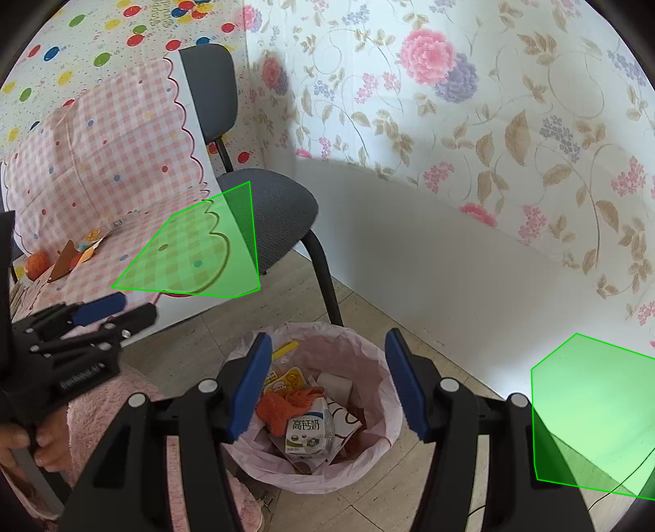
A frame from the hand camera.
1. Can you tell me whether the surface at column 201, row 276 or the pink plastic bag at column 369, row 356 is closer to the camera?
The surface at column 201, row 276
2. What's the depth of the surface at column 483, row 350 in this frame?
501mm
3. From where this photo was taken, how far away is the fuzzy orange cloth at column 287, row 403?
369mm
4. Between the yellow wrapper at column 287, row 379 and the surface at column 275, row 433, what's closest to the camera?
The surface at column 275, row 433
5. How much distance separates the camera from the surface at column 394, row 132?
413mm
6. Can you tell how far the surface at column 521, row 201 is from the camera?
295mm
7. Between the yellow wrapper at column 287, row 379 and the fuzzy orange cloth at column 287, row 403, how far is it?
59mm
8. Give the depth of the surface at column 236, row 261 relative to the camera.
247mm
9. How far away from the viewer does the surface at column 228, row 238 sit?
263mm
